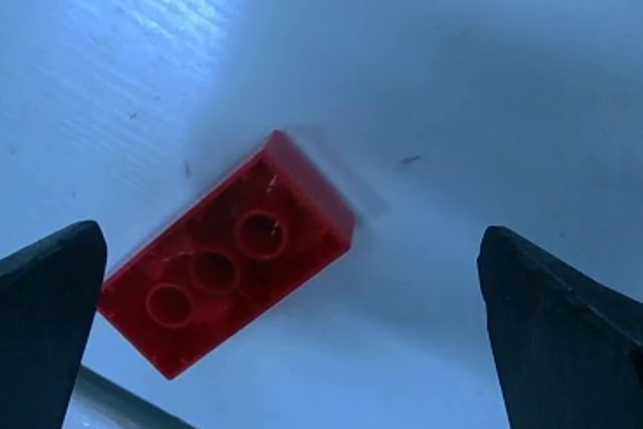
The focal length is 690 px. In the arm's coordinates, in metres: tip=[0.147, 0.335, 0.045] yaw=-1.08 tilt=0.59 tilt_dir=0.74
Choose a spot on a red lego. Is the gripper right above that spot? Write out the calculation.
Red lego: at (274, 223)
Going straight down, the gripper lands at: (304, 212)
Offset right in the picture ≈ -0.008 m
Offset up in the picture ≈ -0.005 m
Picture right, in the arm's axes = (cos(yaw), sin(yaw)) = (cos(-1.08), sin(-1.08)) = (0.471, -0.882)
Picture up, in the arm's axes = (-sin(yaw), cos(yaw)) = (0.882, 0.471)
Move = offset right × picture right + offset up × picture up = -0.008 × (0.471, -0.882) + (-0.005) × (0.882, 0.471) = (-0.008, 0.005) m
Target = tip + move = (0.147, 0.335) + (-0.008, 0.005) = (0.139, 0.340) m
Length of the move = √((-0.008)² + 0.005²) = 0.009 m
Lined up (within 0.02 m)? 0.009 < 0.02, so yes
